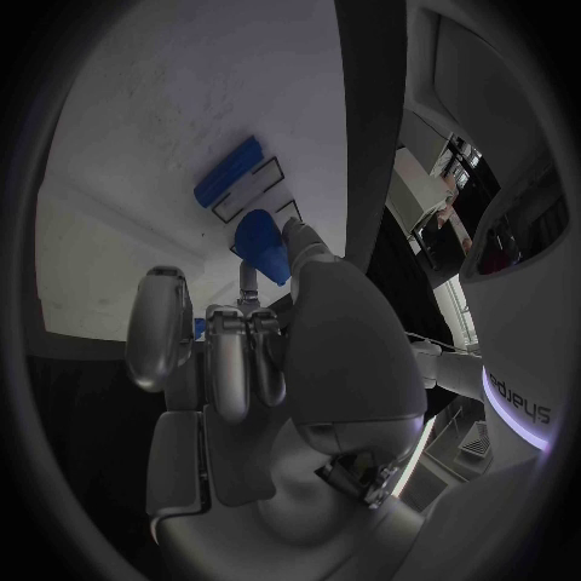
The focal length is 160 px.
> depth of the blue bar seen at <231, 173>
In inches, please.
Its depth is about 3.5 inches.
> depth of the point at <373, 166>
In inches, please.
Its depth is about 5.8 inches.
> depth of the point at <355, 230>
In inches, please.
Its depth is about 9.8 inches.
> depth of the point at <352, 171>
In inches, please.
Its depth is about 5.6 inches.
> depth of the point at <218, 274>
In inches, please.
Its depth is about 7.2 inches.
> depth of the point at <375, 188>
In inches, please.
Its depth is about 7.1 inches.
